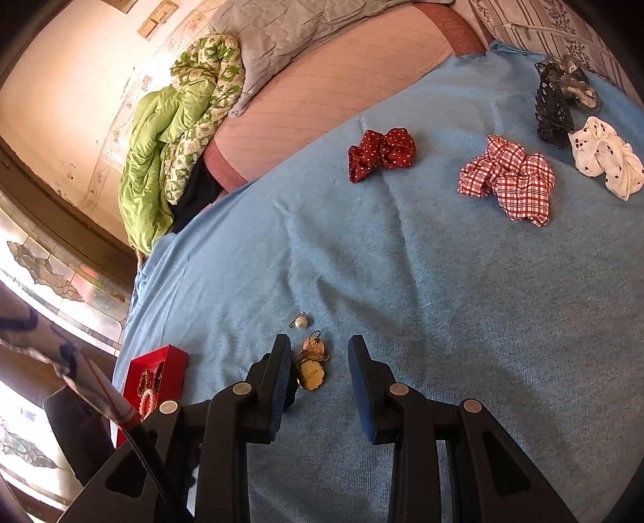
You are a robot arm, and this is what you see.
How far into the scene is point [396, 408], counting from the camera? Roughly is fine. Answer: 3 inches.
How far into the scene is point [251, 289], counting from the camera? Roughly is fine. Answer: 12 inches.
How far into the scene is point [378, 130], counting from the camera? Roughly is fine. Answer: 13 inches.
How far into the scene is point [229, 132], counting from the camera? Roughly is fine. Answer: 20 inches.
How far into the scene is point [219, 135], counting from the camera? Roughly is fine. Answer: 21 inches.
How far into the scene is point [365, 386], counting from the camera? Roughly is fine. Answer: 3 inches.
